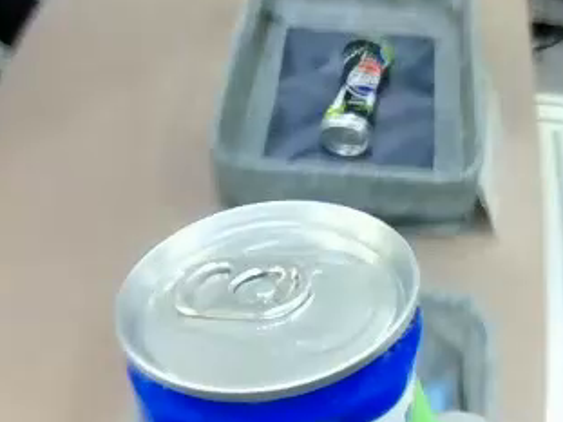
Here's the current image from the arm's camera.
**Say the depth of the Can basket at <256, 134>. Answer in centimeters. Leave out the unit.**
62

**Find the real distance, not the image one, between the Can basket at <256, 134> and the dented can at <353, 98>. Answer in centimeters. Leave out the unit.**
10

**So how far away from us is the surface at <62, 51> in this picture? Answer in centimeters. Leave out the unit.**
73

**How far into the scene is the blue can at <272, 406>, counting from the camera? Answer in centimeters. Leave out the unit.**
9

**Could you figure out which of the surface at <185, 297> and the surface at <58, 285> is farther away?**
surface at <58, 285>

